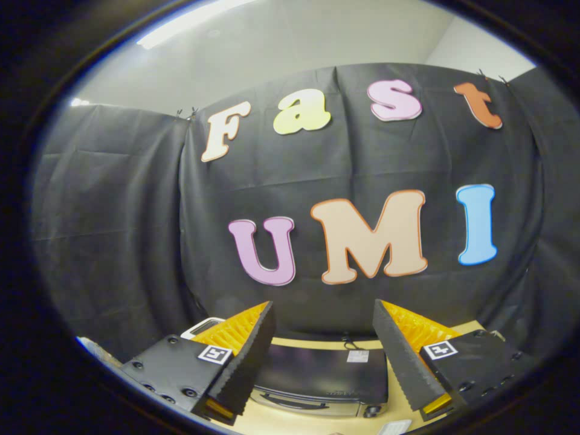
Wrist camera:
which farther the spot at pixel [467, 151] vs the spot at pixel [186, 165]: the spot at pixel [186, 165]
the spot at pixel [317, 312] camera distance: 65.0 cm
the spot at pixel [230, 310] observed depth: 81.1 cm
estimated depth of the spot at pixel [367, 194]: 57.0 cm
the spot at pixel [234, 119] ↔ the spot at pixel [367, 194] distance: 68.7 cm
the spot at pixel [234, 119] z-depth: 77.0 cm
